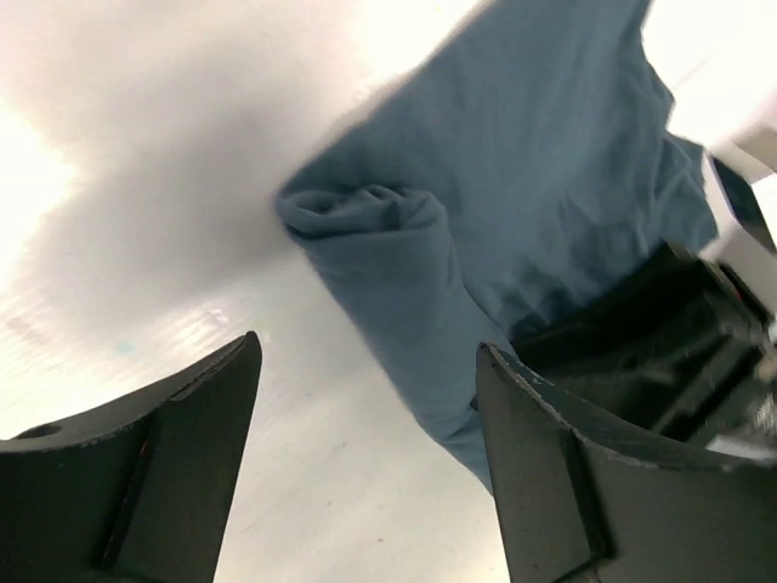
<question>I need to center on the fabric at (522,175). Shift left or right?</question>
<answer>right</answer>
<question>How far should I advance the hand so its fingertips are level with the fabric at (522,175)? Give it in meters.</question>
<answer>approx. 0.134 metres</answer>
